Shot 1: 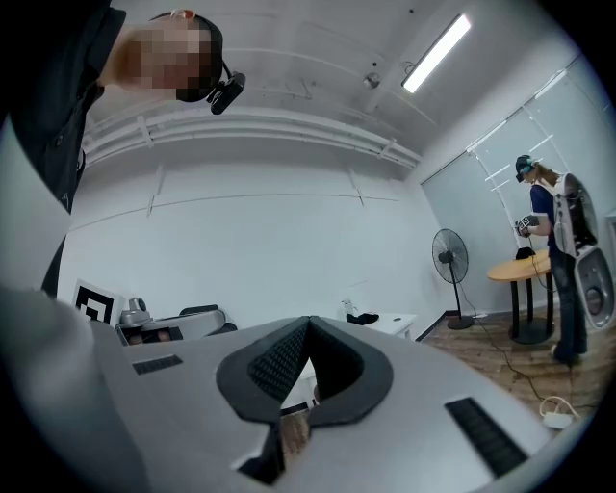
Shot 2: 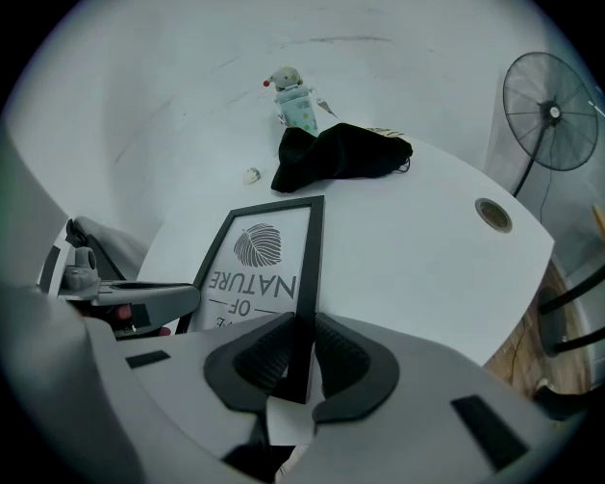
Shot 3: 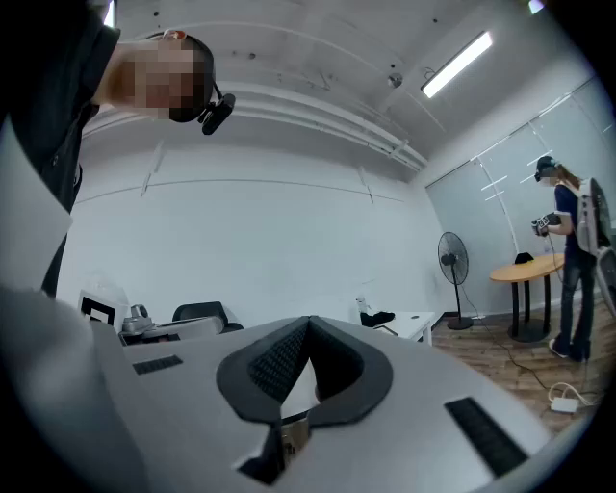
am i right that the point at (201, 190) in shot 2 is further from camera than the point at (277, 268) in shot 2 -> Yes
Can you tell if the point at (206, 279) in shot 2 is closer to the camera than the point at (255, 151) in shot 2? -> Yes
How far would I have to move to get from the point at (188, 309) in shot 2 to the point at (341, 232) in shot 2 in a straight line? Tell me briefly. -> Around 0.20 m, point to point.
